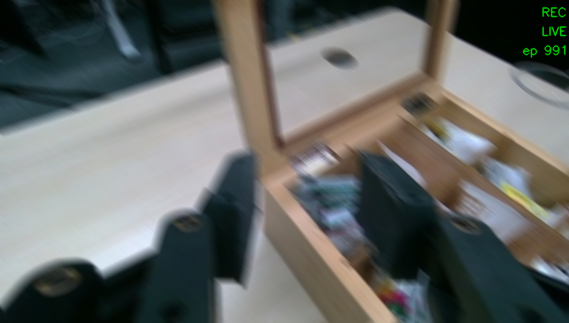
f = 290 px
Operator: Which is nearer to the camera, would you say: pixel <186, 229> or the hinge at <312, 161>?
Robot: pixel <186, 229>
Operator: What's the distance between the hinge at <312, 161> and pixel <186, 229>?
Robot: 17.1 cm
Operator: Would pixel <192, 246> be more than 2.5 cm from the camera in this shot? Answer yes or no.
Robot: yes
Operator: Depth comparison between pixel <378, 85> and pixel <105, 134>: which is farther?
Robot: pixel <105, 134>
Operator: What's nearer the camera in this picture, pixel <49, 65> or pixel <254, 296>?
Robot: pixel <254, 296>
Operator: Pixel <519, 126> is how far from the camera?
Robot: 30.9 cm
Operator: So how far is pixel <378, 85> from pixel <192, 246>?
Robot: 24.0 cm
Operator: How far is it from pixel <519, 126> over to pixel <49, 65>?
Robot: 184.5 cm
